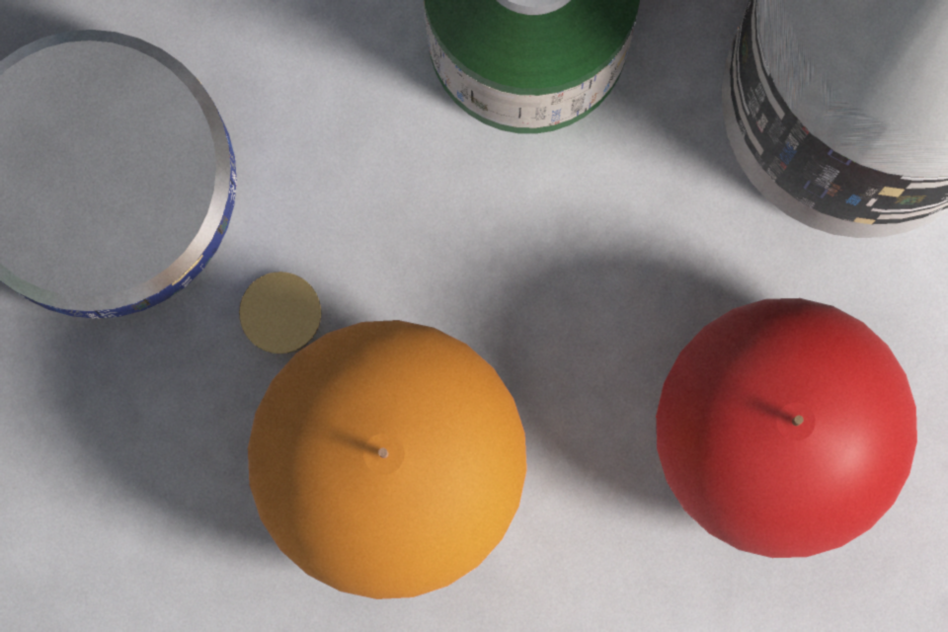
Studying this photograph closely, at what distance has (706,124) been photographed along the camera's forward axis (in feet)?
3.726

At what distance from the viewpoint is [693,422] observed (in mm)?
1067

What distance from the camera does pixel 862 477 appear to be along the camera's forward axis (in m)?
1.062

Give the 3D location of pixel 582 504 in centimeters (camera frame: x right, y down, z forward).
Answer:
(3.3, 5.8, 112.6)

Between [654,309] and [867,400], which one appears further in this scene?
[654,309]

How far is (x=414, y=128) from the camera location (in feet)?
3.726

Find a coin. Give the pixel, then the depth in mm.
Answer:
(279, 312), 1129 mm

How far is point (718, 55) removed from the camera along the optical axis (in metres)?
1.137

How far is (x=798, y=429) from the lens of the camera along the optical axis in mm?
1056

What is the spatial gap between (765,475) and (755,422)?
0.016 m

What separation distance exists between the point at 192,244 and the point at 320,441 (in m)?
0.082

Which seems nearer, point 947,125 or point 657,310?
point 947,125

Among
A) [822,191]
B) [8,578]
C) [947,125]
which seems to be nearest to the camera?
[947,125]

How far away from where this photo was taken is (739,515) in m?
1.067

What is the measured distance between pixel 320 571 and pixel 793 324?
0.155 m

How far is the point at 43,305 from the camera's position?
1109 millimetres

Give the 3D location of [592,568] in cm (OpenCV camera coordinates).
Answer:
(3.6, 7.7, 112.4)

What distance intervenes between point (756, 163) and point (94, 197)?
0.198 meters
